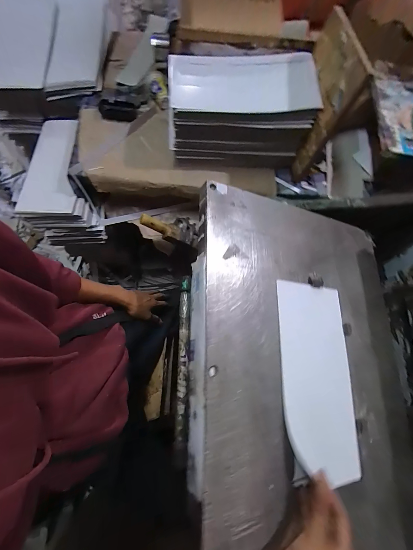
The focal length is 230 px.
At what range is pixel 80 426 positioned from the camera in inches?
13.91

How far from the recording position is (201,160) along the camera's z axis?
2.244 ft

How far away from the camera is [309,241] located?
0.538 m

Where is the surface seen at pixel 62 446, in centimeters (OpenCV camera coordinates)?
(-22.1, 26.4, 34.2)

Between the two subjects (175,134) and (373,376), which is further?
(175,134)

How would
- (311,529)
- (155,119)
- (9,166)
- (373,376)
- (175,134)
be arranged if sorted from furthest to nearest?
(9,166) → (155,119) → (175,134) → (373,376) → (311,529)

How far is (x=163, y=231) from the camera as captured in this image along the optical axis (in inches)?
26.22

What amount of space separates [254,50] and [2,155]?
4.918ft

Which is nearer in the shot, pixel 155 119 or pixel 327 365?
pixel 327 365

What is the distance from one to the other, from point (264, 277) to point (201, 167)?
0.433 m

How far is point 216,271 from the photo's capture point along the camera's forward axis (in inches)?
16.05

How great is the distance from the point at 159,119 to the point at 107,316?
66.9cm

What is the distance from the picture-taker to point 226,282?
1.346 feet

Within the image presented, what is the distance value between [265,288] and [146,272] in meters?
0.906

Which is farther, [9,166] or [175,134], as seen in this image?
[9,166]

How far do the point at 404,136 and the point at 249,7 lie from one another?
57.5 centimetres

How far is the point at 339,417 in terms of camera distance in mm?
417

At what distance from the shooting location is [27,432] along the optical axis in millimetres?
250

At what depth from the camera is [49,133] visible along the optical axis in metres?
0.808

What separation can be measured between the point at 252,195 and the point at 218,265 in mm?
184

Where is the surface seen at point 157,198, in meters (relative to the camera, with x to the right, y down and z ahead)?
(-0.157, -0.246, 0.735)

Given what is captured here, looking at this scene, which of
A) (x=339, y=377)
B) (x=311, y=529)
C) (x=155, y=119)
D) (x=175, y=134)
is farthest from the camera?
(x=155, y=119)

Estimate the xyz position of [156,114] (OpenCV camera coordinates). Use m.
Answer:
(-0.165, -0.530, 0.762)
